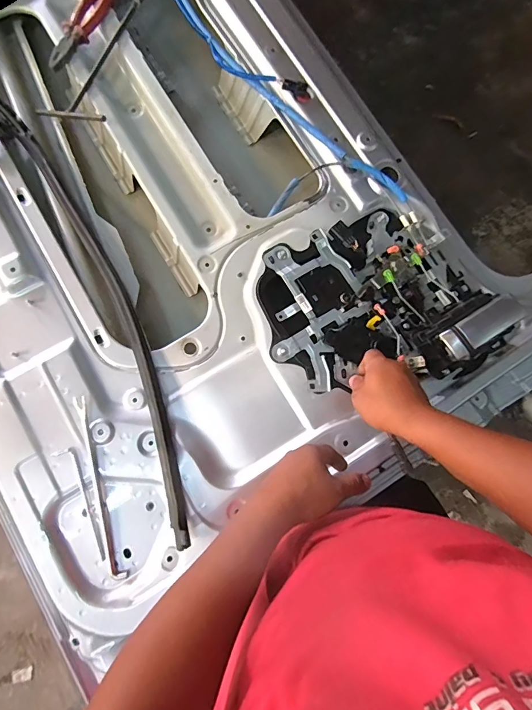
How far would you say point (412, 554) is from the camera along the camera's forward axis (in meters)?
0.31

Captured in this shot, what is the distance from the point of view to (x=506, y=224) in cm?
152.9

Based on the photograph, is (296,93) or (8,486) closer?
(8,486)

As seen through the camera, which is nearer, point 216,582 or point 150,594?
point 216,582

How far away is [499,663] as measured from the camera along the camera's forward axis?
8.84 inches

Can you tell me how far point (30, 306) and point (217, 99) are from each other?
1.713 feet

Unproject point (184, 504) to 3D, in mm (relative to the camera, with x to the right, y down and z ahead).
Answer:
(-116, 208, 555)

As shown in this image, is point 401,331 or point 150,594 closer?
point 150,594

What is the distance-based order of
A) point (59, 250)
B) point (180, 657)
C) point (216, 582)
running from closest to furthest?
point (180, 657) → point (216, 582) → point (59, 250)

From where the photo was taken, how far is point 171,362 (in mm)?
601

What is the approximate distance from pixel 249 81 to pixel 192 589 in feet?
2.48

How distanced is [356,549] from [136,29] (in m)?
0.95

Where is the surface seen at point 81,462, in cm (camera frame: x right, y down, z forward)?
(-26.7, 15.3, 55.4)

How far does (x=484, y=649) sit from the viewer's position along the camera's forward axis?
0.23m

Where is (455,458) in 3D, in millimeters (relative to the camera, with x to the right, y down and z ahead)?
(202, 110, 445)

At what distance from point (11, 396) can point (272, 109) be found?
0.64m

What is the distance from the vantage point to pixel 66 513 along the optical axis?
542mm

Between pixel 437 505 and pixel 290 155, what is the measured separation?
0.68m

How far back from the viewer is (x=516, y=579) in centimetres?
26.1

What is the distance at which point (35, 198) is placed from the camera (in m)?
0.64

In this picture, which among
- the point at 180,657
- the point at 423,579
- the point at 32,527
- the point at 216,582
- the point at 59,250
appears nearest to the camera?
the point at 423,579

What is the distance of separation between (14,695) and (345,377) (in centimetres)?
143.2

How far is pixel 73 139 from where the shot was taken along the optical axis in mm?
686
